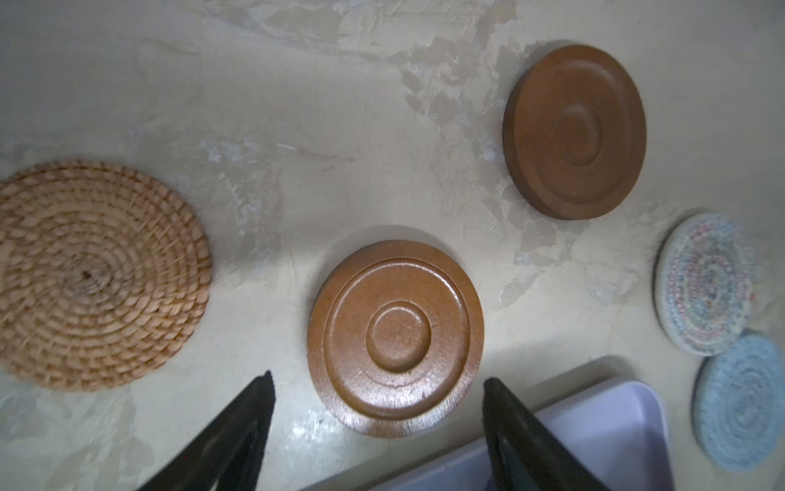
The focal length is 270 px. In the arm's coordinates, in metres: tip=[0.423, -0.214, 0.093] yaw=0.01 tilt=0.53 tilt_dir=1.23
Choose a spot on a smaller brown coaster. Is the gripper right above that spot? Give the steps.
Smaller brown coaster: at (396, 316)
Spot straight below the gripper: (351, 334)
Offset right in the image: about 0.028 m
Offset up in the image: about 0.008 m
Image right, in the arm's axes = (cos(yaw), sin(yaw)) = (cos(0.01), sin(0.01)) = (1.000, 0.010)
Image up, in the arm's axes = (-sin(yaw), cos(yaw)) = (-0.010, 1.000)
Move = offset right * image right + offset up * image up = 0.028 * (1.000, 0.010) + 0.008 * (-0.010, 1.000) = (0.028, 0.008) m
New position = tip + move = (0.423, -0.214) + (0.028, 0.008) = (0.451, -0.206) m
Distance to move = sqrt(0.028^2 + 0.008^2) = 0.029 m
Lined up (within 0.02 m)? 0.029 >= 0.02, so no
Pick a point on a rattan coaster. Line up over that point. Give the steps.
Rattan coaster: at (107, 268)
Spot straight below the gripper: (351, 334)
Offset right in the image: about -0.122 m
Offset up in the image: about 0.037 m
Image right, in the arm's axes = (cos(yaw), sin(yaw)) = (cos(0.01), sin(0.01)) = (1.000, 0.010)
Image up, in the arm's axes = (-sin(yaw), cos(yaw)) = (-0.010, 1.000)
Move = offset right * image right + offset up * image up = -0.122 * (1.000, 0.010) + 0.037 * (-0.010, 1.000) = (-0.122, 0.036) m
New position = tip + move = (0.423, -0.214) + (-0.122, 0.036) = (0.301, -0.178) m
Distance to move = sqrt((-0.122)^2 + 0.036^2) = 0.127 m
Lined up already (within 0.02 m)? 0.127 >= 0.02, so no
